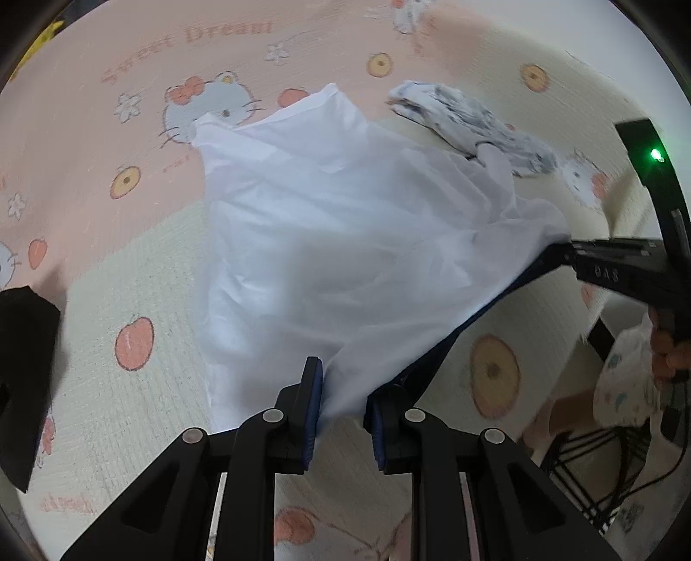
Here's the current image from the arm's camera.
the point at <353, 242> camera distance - 23cm.
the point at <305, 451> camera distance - 7cm.
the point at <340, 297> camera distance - 20cm.
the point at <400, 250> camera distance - 22cm.
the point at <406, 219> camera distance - 24cm.
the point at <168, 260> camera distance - 23cm.
